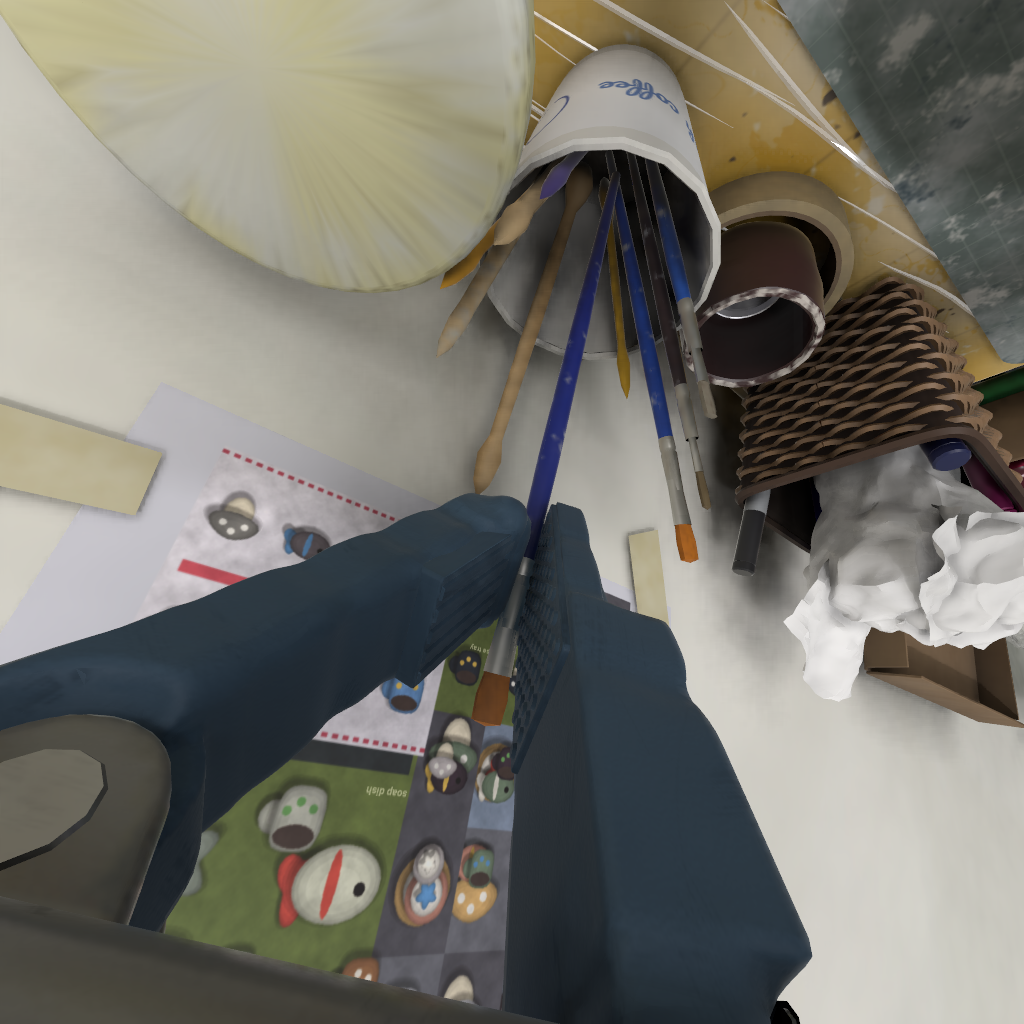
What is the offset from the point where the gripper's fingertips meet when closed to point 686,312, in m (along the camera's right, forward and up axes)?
(0.053, 0.015, 0.078)

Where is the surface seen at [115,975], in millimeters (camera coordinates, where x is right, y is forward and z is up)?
(-21, 25, -25)

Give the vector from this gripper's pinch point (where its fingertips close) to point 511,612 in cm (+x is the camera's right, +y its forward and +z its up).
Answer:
(-0.7, -1.7, -1.7)

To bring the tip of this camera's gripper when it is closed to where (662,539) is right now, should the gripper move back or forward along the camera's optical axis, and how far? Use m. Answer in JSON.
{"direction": "forward", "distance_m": 0.096}

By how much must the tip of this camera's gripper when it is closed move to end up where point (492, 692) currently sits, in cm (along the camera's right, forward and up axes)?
(-1.2, -2.2, -3.6)

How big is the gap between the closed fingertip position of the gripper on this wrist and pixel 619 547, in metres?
0.087

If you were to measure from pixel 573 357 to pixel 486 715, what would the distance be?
11.1 centimetres

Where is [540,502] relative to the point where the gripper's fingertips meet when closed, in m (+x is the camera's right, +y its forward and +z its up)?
(0.002, -0.007, 0.013)

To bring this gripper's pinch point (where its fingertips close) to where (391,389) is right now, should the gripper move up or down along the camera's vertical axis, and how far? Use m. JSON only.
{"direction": "up", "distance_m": 0.055}

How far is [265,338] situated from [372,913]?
0.167 meters

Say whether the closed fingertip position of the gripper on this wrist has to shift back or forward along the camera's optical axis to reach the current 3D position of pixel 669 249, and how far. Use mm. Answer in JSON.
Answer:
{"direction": "forward", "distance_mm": 23}

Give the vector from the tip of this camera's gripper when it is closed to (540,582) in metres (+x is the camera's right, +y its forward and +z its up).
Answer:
(0.000, -0.031, -0.006)

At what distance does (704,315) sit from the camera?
0.678 ft

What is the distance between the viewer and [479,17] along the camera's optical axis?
3.00 inches

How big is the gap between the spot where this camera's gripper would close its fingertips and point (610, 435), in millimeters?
114

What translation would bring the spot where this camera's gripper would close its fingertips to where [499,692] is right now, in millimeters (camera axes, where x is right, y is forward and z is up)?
(-10, -22, -36)

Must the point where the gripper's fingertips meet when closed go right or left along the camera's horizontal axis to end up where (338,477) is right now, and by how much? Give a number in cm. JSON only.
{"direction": "left", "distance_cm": 6.2}

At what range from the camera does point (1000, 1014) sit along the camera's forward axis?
1.033 feet

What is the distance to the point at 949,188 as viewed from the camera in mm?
195
